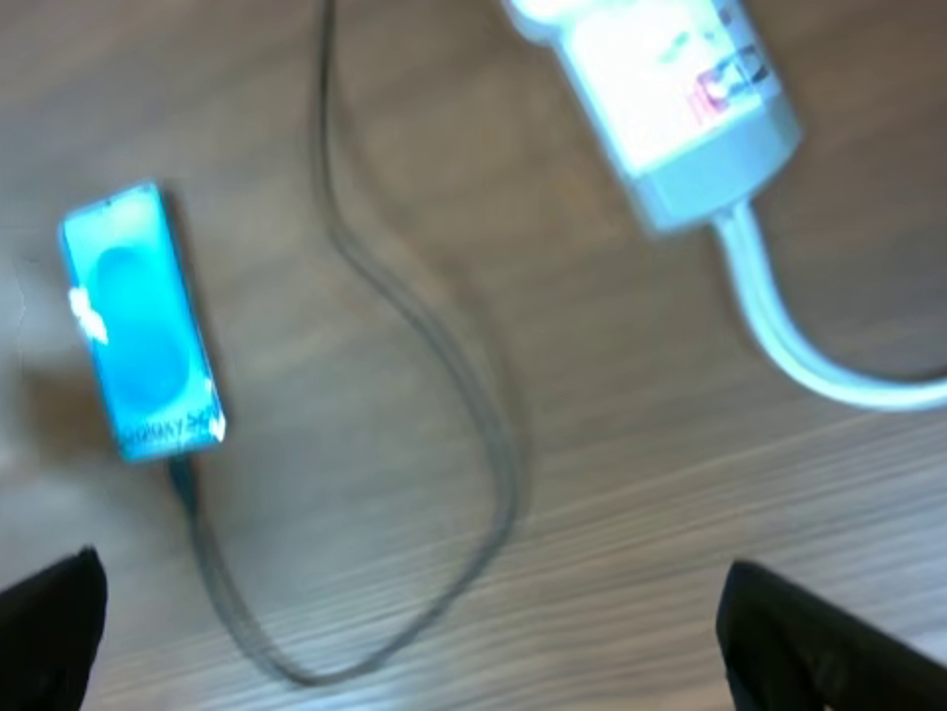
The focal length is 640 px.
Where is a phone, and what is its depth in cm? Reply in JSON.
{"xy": [127, 295], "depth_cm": 35.6}
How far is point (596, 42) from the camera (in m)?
0.28
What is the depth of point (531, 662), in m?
0.33
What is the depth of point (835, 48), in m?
0.28
